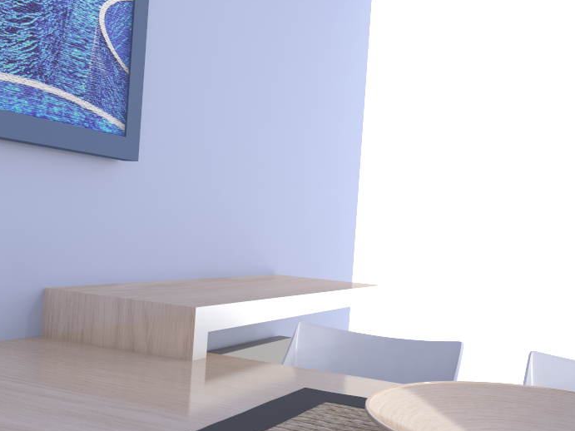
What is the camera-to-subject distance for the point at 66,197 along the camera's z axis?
1935 millimetres

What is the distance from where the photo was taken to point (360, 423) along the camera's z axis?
3.99ft

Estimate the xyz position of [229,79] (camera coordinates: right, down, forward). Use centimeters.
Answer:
(-21, -48, 263)

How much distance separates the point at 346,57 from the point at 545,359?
222 centimetres

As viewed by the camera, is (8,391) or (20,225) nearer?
(8,391)

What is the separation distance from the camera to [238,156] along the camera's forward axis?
8.91ft

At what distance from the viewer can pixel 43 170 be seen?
6.09 feet

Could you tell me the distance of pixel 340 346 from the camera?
1.93m

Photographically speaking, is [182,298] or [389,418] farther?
[182,298]

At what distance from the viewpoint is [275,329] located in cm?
307

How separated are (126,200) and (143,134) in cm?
21

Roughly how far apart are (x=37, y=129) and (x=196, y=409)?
0.85 m

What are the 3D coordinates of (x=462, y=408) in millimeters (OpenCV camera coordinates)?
(273, 301, 1148)

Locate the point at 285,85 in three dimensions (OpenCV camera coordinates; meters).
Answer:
(-0.01, -0.53, 3.02)

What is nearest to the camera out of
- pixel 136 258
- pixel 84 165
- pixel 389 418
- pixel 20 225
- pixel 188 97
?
pixel 389 418

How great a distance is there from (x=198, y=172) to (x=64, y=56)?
760mm

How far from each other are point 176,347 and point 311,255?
1.70 meters

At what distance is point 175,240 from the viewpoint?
93.9 inches

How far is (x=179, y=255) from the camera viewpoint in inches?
94.9

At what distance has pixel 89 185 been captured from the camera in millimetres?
2009

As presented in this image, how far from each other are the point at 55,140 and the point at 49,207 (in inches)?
7.5

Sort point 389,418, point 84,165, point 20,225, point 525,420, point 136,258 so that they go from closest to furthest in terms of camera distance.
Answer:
point 389,418
point 525,420
point 20,225
point 84,165
point 136,258

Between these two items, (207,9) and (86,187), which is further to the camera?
(207,9)
